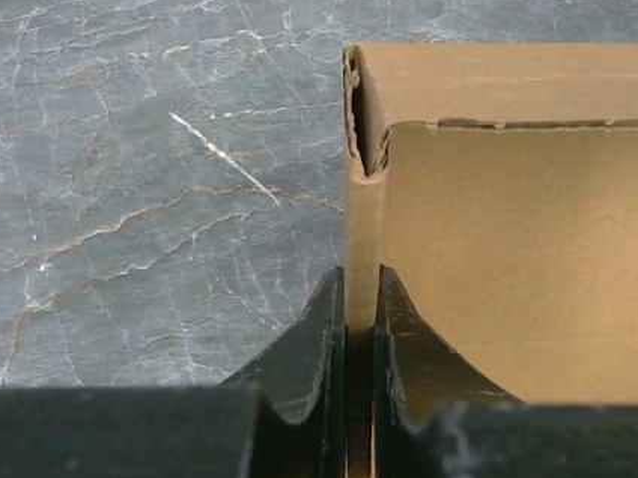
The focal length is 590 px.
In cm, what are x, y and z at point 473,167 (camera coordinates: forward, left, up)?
(16.1, -4.3, 2.0)

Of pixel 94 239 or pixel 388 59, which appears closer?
pixel 388 59

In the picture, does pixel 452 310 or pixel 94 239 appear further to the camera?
pixel 94 239

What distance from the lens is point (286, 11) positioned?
0.295 meters

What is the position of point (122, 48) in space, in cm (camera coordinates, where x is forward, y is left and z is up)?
(28.7, 9.4, 9.2)

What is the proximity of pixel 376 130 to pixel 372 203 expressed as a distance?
0.013 meters

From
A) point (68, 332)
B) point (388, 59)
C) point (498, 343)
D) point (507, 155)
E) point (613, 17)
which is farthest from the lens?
point (613, 17)

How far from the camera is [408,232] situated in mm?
168

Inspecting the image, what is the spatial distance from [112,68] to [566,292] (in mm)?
226

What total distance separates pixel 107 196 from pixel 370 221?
0.645 ft

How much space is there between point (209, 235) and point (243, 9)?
4.64 inches

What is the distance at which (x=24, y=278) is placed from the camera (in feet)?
0.843

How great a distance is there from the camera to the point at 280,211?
0.266 metres

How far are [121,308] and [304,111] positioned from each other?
0.120 metres

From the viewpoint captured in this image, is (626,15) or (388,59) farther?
(626,15)

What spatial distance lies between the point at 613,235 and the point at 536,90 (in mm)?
80

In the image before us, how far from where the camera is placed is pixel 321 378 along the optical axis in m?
0.084

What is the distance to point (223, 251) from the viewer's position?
26.1 cm

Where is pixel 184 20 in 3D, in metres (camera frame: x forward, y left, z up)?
(0.292, 0.066, 0.108)

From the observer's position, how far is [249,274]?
0.848ft

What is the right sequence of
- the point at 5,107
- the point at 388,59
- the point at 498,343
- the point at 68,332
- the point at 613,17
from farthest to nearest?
the point at 613,17, the point at 5,107, the point at 68,332, the point at 498,343, the point at 388,59

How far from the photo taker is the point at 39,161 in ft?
0.889

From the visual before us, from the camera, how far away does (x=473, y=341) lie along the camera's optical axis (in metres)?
0.183
